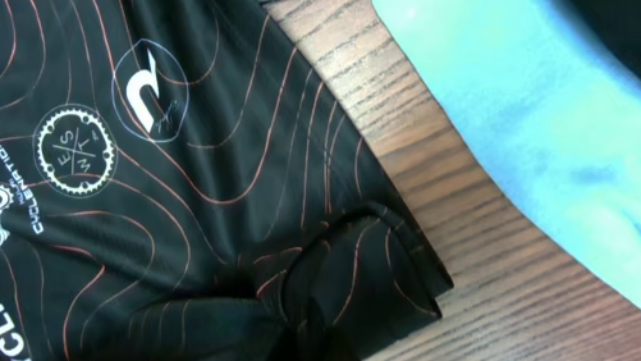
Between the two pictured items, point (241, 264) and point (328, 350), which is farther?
point (241, 264)

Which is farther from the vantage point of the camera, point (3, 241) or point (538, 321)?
point (3, 241)

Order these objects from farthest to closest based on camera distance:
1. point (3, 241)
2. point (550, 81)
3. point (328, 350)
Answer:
point (3, 241)
point (550, 81)
point (328, 350)

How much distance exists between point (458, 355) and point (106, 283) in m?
0.17

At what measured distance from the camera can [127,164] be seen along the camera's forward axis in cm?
19.2

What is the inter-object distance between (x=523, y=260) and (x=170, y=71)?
0.564 feet

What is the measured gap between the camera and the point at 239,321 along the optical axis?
0.630ft

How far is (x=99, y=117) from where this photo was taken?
0.627 ft

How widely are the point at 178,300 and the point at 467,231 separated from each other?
137 millimetres

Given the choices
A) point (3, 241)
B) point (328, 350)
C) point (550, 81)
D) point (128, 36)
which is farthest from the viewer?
point (3, 241)

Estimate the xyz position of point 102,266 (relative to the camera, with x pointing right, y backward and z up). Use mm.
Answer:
(-108, -201, -43)

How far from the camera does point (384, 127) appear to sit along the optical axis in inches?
6.90

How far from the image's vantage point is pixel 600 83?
0.16 metres

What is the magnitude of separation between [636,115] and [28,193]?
0.27 meters

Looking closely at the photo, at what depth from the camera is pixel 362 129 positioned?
6.95 inches

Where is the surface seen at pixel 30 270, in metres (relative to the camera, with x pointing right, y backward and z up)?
(-0.149, -0.207, -0.046)

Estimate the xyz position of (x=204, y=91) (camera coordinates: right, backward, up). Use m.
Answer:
(-0.051, -0.182, 0.039)

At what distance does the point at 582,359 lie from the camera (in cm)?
17.6

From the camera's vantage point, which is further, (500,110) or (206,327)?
(206,327)

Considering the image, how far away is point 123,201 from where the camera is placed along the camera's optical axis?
19.5 cm

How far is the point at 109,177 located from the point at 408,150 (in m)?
0.14

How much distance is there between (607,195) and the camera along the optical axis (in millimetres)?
164

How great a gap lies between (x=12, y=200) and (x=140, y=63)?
0.322 ft
